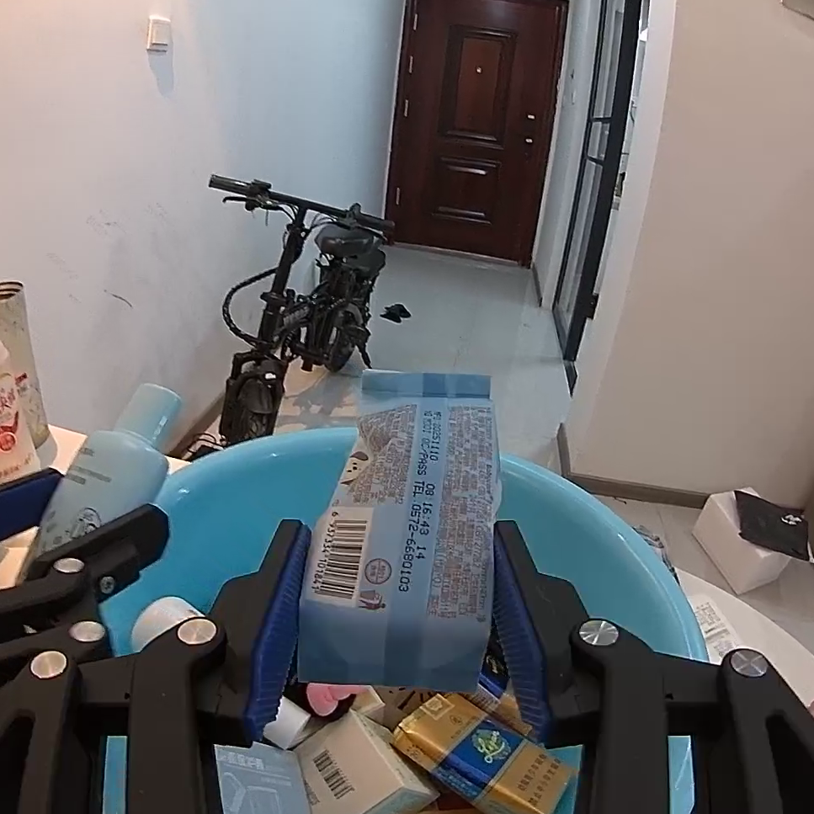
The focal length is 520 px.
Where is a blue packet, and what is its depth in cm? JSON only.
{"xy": [396, 593], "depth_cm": 10.2}
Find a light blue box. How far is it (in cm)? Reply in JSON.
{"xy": [265, 806], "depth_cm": 15.4}
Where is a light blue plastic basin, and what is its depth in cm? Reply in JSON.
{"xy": [232, 498], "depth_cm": 29.0}
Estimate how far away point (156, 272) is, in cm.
125.7
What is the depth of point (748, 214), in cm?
108.5
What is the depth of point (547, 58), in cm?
300.9
